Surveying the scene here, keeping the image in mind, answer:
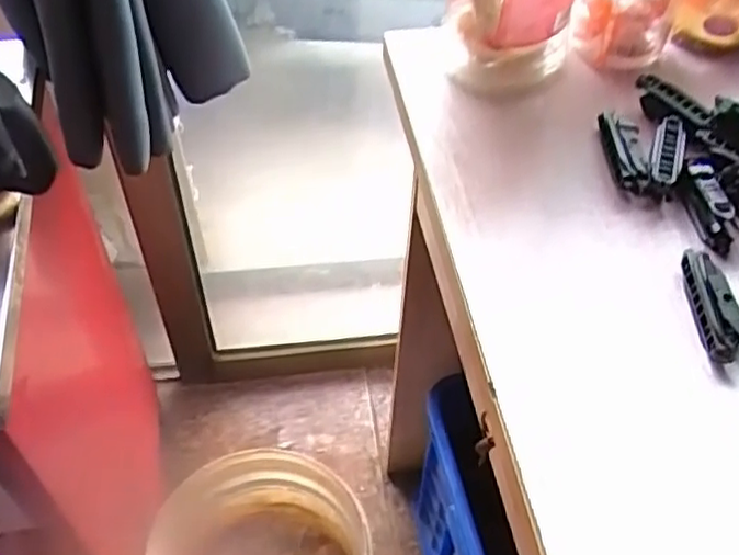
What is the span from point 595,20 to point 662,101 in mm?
82

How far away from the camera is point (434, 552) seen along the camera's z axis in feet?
3.569

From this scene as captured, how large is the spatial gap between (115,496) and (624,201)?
49.77 inches

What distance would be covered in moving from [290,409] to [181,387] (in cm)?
22.0

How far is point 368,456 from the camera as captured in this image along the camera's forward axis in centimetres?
122.7

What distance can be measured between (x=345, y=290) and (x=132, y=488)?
573mm

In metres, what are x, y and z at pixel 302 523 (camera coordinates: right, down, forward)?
(-0.096, 0.349, 1.074)

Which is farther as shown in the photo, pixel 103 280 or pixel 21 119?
pixel 103 280

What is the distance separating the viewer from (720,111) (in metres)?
0.544

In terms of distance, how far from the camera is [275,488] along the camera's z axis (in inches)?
41.41

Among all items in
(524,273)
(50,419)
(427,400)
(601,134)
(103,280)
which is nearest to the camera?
(524,273)

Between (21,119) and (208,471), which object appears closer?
(21,119)

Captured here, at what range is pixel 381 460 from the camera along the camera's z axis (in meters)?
1.219

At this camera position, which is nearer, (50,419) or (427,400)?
(427,400)

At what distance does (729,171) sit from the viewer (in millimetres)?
501

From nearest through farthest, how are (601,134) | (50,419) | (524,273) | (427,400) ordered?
(524,273) → (601,134) → (427,400) → (50,419)

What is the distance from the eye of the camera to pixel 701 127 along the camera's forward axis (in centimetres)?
53.7

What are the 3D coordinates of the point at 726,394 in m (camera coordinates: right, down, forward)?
(0.203, 0.066, 0.431)

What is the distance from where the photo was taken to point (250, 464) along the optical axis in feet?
3.247

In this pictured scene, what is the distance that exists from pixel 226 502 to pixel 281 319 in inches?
17.69

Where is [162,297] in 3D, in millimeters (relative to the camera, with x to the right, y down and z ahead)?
(-345, 34, 1263)

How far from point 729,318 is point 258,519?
0.800 m

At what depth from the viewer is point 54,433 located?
1432mm
